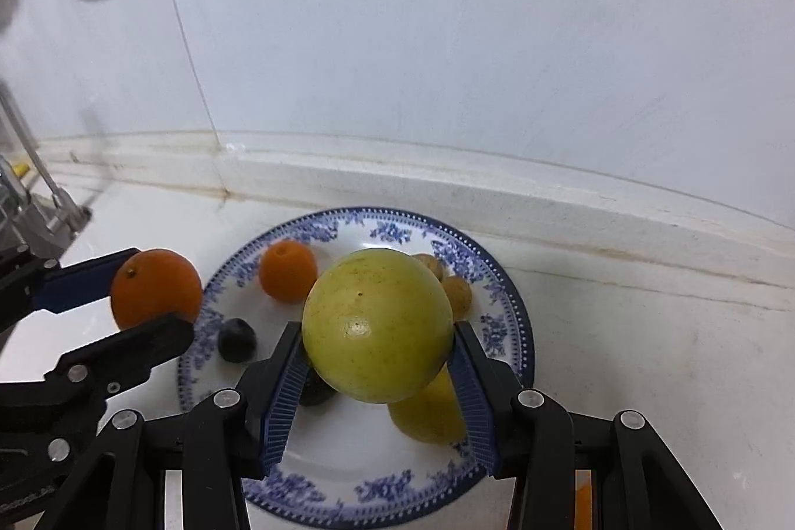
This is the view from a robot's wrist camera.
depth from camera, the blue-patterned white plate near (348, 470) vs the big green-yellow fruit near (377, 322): farther
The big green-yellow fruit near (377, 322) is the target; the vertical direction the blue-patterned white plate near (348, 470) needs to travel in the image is up.
